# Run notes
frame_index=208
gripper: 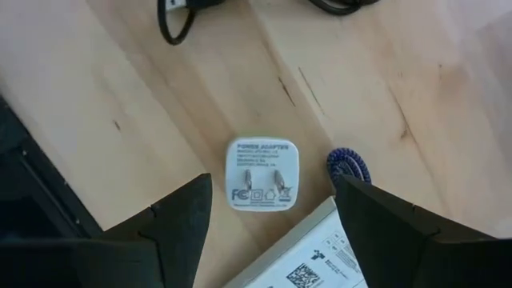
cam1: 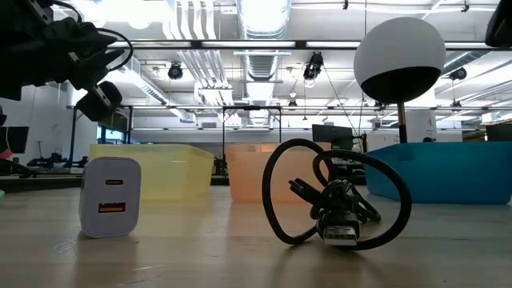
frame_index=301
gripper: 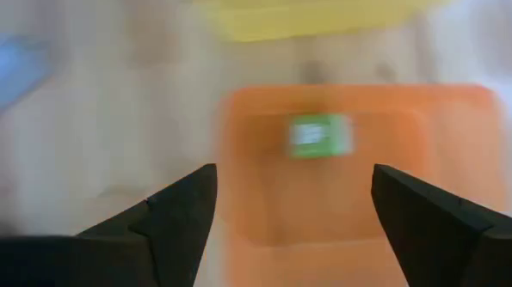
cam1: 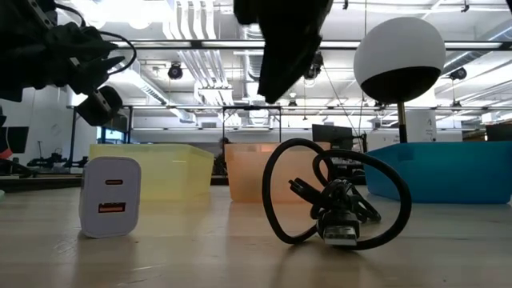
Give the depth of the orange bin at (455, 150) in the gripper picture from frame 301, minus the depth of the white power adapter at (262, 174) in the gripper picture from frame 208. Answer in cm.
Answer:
11.2 centimeters.
